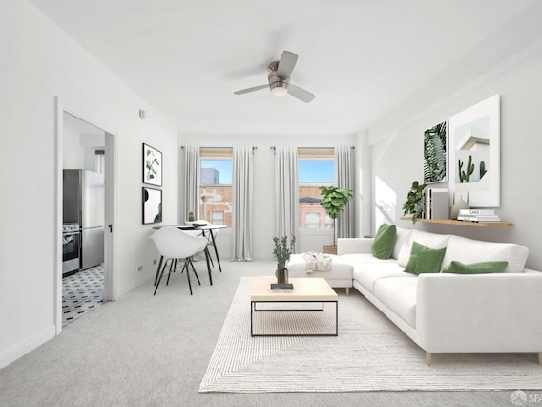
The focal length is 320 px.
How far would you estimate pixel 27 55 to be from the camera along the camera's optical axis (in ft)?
7.70

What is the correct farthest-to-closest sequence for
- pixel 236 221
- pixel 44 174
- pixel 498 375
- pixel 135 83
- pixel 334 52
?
1. pixel 236 221
2. pixel 135 83
3. pixel 334 52
4. pixel 44 174
5. pixel 498 375

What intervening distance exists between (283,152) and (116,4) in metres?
4.49

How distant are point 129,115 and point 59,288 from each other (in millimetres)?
2296

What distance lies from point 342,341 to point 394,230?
2.09 metres

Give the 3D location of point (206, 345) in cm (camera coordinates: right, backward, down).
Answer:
(-50, -248, 110)

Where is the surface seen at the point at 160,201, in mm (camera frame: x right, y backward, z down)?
(-1806, -5245, -40)

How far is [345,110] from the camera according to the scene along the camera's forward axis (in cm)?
497

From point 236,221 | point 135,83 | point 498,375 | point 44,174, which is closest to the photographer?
point 498,375

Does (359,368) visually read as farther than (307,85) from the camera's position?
No

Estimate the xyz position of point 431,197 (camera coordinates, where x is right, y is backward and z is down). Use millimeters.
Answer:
(1730, -3453, -67)

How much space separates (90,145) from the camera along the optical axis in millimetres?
6376

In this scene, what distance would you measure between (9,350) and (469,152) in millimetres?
4136

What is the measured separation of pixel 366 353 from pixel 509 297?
101cm

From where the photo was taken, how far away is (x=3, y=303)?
2137mm

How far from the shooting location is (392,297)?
2.66 m

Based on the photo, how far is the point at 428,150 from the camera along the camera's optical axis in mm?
3936

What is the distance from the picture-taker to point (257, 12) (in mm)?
2441

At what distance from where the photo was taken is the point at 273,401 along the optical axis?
176cm

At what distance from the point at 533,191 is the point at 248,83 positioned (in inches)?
119

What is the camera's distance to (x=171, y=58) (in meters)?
3.20

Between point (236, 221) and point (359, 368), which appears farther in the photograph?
point (236, 221)

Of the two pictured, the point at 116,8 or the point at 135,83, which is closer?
the point at 116,8
